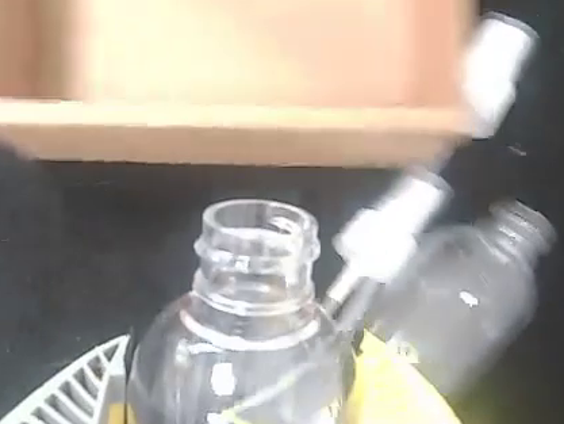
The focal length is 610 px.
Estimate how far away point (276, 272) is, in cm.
10.8
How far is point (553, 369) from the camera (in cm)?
23.3
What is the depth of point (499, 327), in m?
0.23
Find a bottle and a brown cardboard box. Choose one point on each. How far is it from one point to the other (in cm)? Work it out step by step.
Bottle: pixel (241, 374), depth: about 10.6 cm
Brown cardboard box: pixel (283, 58), depth: about 24.8 cm
Difference in the image plane: about 10.5 cm
Depth difference = 24.8 - 10.6 = 14.2 cm
Straight-line distance = sqrt(difference in the image plane^2 + depth difference^2) = sqrt(10.5^2 + 14.2^2) = 17.7 cm
